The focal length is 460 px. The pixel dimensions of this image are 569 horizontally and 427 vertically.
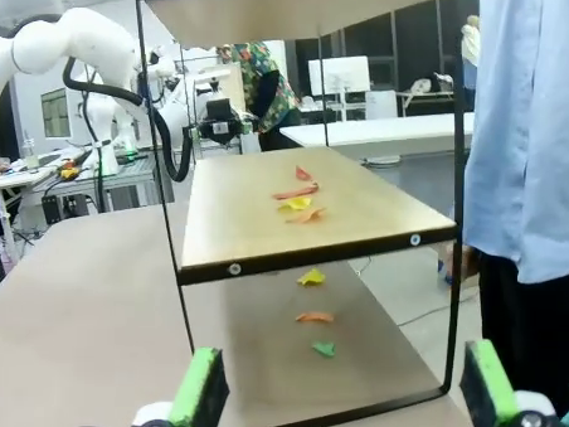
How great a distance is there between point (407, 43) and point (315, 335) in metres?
5.29

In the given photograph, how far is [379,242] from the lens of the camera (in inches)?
12.15

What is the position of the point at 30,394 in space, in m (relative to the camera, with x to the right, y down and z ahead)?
(-0.272, 0.190, 0.402)

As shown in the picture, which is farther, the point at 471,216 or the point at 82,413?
the point at 471,216

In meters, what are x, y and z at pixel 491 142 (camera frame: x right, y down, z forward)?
(0.277, -0.095, 0.558)

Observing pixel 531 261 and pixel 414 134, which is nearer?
pixel 531 261

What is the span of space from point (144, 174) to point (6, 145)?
3.57 m

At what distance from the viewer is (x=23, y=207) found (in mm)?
2518

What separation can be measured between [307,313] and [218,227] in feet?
0.72

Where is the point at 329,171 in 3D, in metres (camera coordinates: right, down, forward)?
(0.052, -0.049, 0.525)

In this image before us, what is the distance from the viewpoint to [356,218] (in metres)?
0.35

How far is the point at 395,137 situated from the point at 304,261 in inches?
62.33

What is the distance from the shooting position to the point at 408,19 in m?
4.98

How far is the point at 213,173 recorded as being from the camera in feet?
1.82

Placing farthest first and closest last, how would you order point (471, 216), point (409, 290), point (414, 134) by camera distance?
point (409, 290), point (414, 134), point (471, 216)

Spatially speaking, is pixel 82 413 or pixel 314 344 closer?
pixel 82 413

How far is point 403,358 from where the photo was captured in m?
0.43

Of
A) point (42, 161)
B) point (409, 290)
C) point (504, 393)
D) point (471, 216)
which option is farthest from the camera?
point (42, 161)

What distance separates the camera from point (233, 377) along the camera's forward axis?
0.43 meters

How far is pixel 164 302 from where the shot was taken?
58.8 centimetres

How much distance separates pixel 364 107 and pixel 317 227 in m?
4.98

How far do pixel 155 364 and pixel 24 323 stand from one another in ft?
0.80

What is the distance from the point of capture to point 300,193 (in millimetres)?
437
